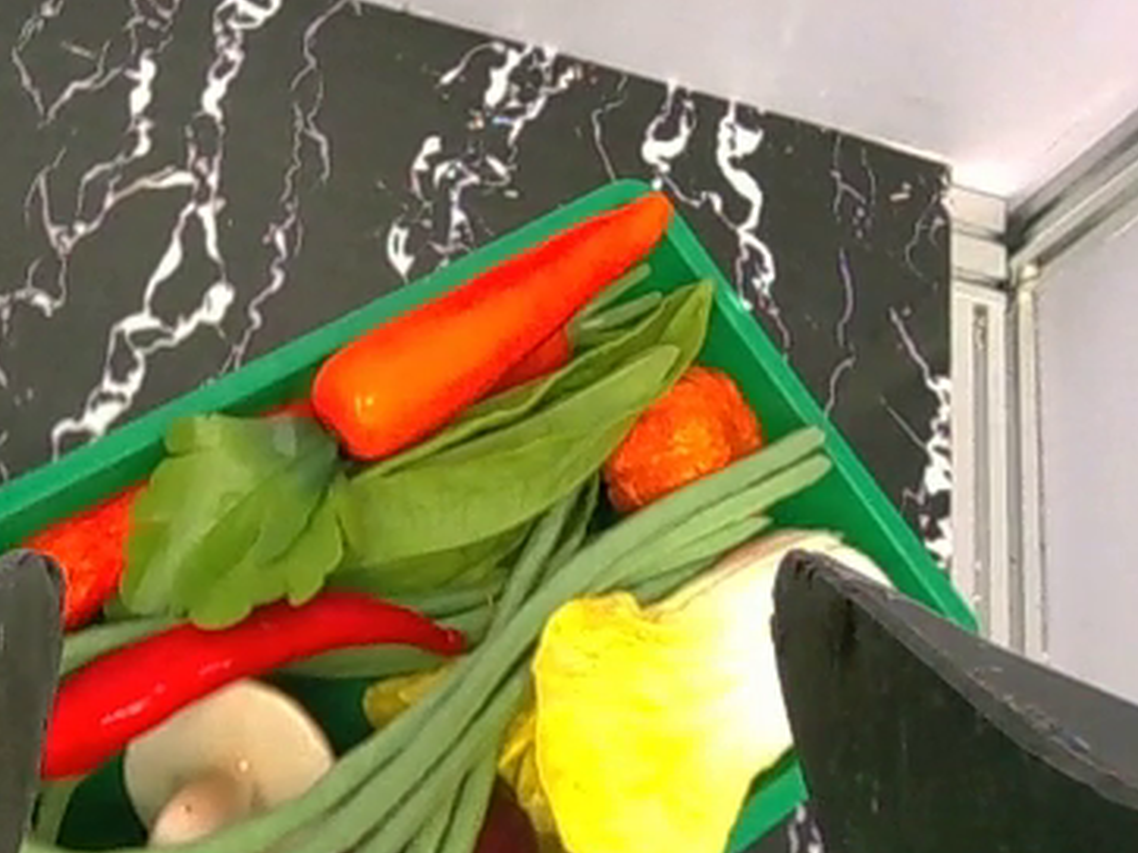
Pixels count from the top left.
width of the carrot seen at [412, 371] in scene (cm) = 3.9
